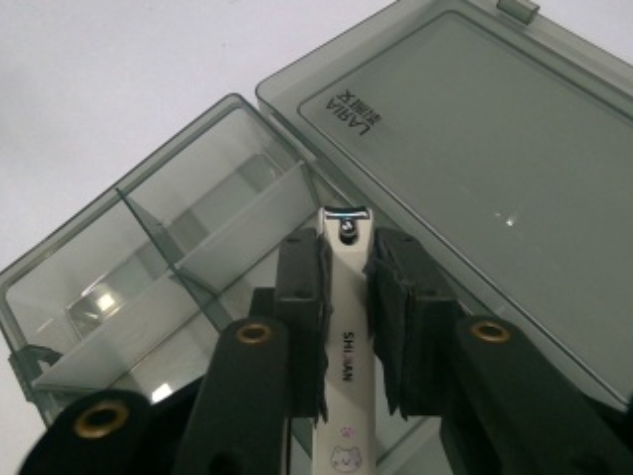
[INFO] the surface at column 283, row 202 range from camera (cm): 17.4
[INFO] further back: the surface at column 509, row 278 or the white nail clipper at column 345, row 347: surface at column 509, row 278
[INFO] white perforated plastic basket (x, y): not found
